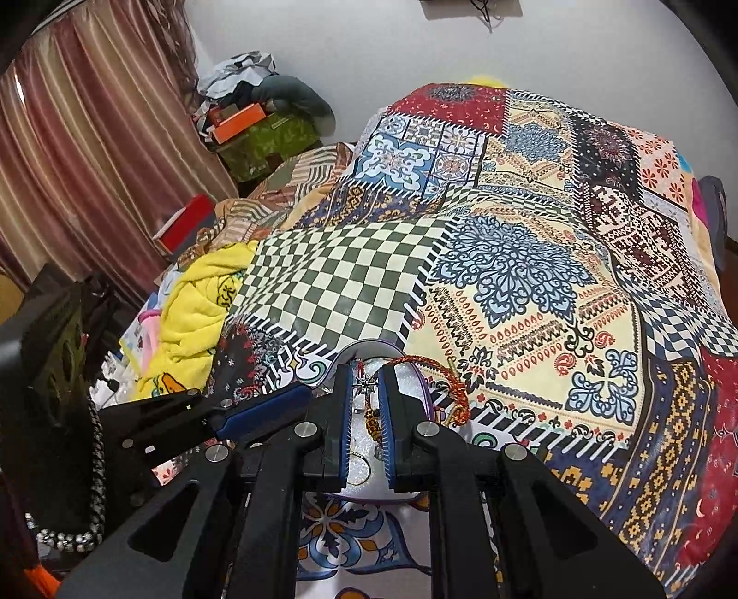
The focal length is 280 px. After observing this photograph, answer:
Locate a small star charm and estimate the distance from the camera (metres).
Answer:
(367, 385), 0.170 metres

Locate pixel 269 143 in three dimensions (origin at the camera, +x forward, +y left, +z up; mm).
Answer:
(1268, 472, 845)

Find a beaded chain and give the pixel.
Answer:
(98,485)

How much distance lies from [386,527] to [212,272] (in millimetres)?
456

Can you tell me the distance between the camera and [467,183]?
16.17 inches

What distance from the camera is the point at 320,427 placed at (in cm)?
7.9

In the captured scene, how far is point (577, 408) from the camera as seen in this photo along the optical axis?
0.389 ft

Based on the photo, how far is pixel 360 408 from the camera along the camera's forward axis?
162 mm

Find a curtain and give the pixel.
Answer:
[92,115]

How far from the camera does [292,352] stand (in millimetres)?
228

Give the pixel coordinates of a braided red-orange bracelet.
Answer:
(418, 362)

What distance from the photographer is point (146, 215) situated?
128.2cm

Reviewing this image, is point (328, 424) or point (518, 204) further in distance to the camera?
point (518, 204)

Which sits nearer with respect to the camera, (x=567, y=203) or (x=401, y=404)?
(x=401, y=404)

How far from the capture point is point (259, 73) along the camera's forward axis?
1.059 meters

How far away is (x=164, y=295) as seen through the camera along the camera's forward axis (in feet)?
2.324

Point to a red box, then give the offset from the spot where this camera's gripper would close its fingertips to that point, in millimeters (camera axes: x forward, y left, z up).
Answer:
(185, 226), offset (848, 715, 356)

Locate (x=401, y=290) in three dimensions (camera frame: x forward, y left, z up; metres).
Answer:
(0.209, -0.031, 0.010)

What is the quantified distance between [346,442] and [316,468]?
0.042 feet

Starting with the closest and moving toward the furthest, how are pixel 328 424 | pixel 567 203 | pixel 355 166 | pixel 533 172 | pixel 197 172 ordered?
pixel 328 424 < pixel 567 203 < pixel 533 172 < pixel 355 166 < pixel 197 172

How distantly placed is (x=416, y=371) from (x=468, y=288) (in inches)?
2.79

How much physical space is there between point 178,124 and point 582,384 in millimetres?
2006
